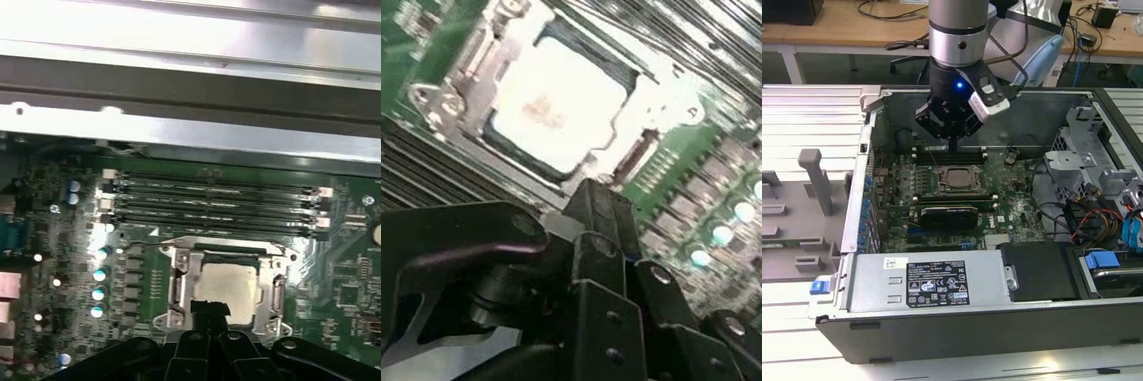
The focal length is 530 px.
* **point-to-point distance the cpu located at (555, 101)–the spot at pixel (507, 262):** 11.7cm
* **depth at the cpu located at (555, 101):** 21.0cm
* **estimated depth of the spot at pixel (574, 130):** 21.6cm
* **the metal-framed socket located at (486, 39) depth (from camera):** 20.3cm
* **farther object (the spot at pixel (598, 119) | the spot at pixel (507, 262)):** the spot at pixel (598, 119)
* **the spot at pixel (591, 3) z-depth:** 20.3cm
